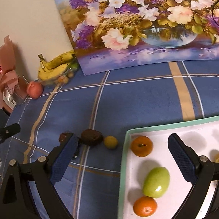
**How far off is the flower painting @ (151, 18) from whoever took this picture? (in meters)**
I'd say 0.249 meters.

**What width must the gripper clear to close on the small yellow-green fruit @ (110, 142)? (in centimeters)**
roughly 2.8 centimeters

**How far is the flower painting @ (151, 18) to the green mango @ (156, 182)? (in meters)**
Roughly 0.355 meters in a straight line.

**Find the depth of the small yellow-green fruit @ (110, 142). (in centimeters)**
About 20.2 centimeters.

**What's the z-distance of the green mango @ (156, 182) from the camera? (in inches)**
Maybe 4.9 inches.

